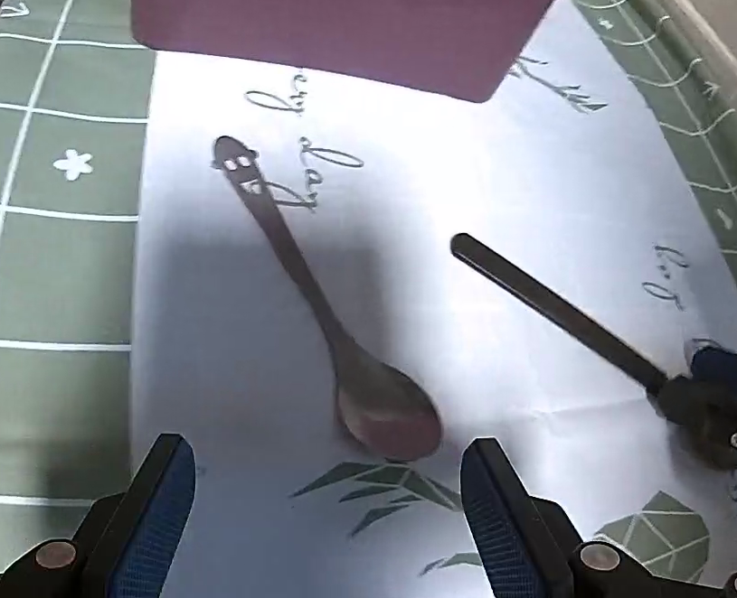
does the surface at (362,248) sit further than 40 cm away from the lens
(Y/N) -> N
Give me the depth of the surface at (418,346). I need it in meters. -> 0.185 m from the camera.
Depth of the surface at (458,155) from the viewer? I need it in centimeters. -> Maybe 23.8 cm.
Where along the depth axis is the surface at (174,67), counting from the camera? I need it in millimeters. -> The depth is 216 mm.
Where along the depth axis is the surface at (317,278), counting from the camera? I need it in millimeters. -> Roughly 186 mm from the viewpoint.
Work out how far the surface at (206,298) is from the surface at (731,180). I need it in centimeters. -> Roughly 33.9 cm in a straight line.
